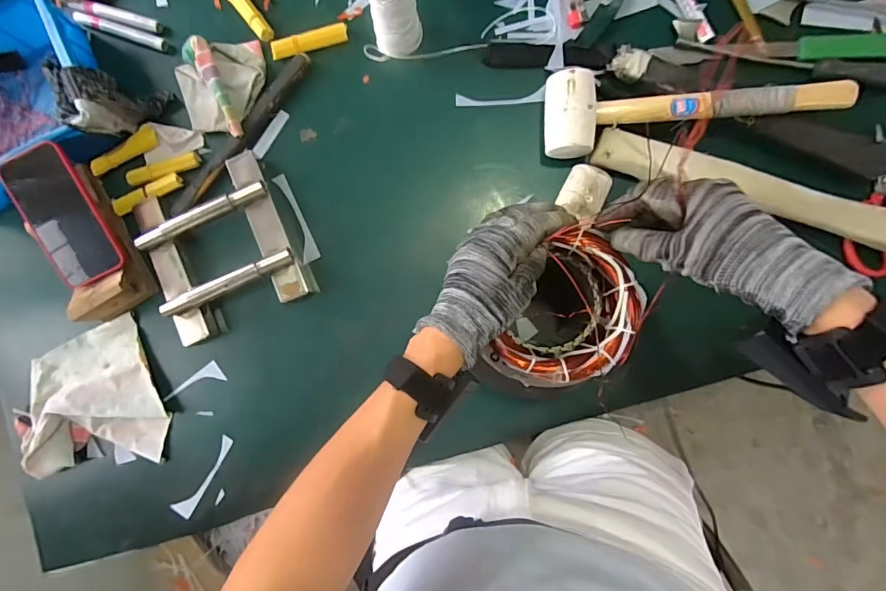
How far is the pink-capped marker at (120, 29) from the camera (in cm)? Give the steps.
Opposite edges: (71, 15), (169, 47)
Actual size parallel to the image plane ≈ 14.2 cm
Apparent size = √((169 − 71)² + (47 − 15)²) = 103 px
Focal length ≈ 450 px
Distance = focal length × actual size ÷ apparent size = 450 × 14.2 ÷ 103 = 62.0 cm
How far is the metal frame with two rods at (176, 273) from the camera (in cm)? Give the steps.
Opposite edges: (229, 158), (297, 300)
Actual size parallel to the image plane ≈ 20.1 cm
Apparent size = √((297 − 229)² + (300 − 158)²) = 157 px
Distance = focal length × actual size ÷ apparent size = 450 × 20.1 ÷ 157 = 57.6 cm
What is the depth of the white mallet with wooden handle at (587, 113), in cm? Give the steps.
Opposite edges: (543, 101), (857, 101)
Actual size parallel to the image plane ≈ 34.6 cm
Apparent size = 857 − 543 = 314 px
Distance = focal length × actual size ÷ apparent size = 450 × 34.6 ÷ 314 = 49.6 cm
